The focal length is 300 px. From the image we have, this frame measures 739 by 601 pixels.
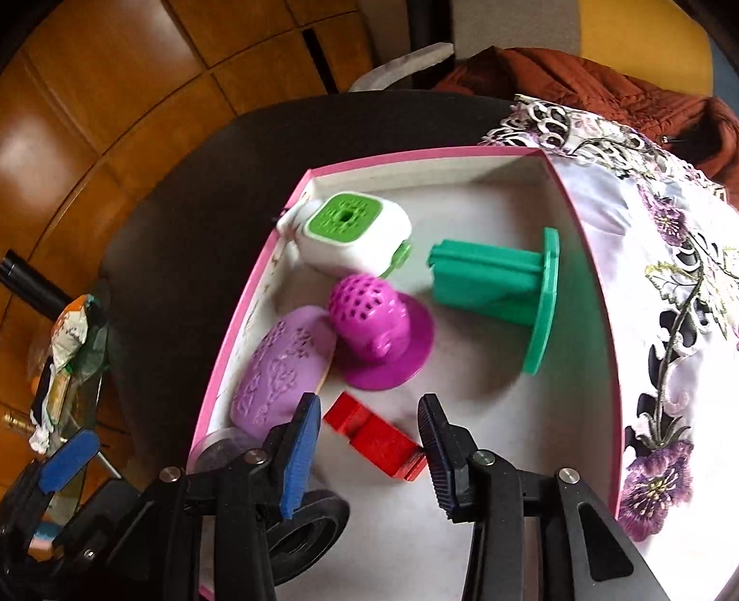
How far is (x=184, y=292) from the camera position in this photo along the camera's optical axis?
0.244 meters

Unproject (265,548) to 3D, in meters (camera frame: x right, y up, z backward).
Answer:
(-0.024, -0.055, -0.045)

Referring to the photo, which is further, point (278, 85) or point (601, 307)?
point (278, 85)

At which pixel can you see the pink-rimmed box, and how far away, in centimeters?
(577,308), 11.9 centimeters

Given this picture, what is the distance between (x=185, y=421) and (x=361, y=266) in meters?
0.163

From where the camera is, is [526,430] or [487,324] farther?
[487,324]

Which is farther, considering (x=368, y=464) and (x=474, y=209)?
(x=474, y=209)

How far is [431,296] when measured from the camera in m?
0.159

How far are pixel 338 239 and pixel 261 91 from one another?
0.946m

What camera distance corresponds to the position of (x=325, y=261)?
149 mm

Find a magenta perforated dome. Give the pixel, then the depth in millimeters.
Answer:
(375,324), 121 millimeters

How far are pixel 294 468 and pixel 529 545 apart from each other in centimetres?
10.8

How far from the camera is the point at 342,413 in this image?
107 millimetres

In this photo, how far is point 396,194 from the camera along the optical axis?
0.215 meters

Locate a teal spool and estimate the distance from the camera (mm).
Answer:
(509, 286), 112 mm

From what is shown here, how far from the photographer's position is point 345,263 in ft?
0.468

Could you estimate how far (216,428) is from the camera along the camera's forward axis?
0.133 m

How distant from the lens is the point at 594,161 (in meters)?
0.186

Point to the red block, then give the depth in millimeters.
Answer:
[375, 439], 100 millimeters

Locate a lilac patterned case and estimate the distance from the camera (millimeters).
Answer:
(279, 372), 130 millimeters

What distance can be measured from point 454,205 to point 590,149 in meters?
0.172

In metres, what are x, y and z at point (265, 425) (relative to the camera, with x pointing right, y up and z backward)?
(-0.049, -0.057, -0.122)
